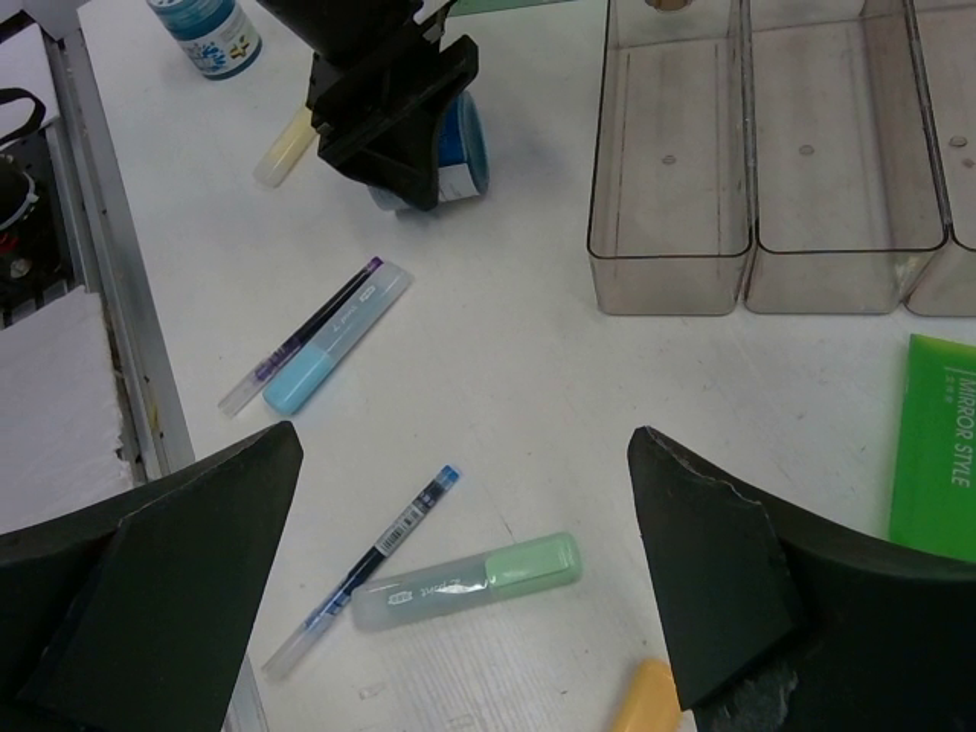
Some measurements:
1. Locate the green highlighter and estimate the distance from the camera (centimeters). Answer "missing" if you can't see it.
473,578, 29.2 cm
